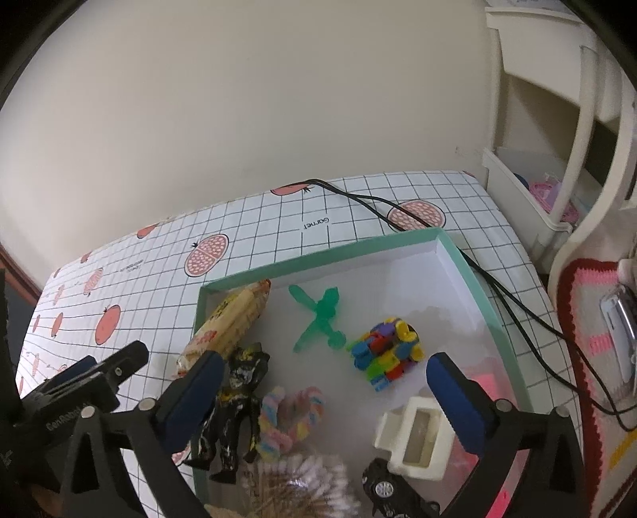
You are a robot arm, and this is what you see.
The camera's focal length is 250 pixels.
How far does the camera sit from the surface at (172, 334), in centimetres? 22.1
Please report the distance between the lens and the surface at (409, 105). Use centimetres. 28.6
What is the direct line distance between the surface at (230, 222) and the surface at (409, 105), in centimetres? 32.1
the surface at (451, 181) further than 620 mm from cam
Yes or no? No.
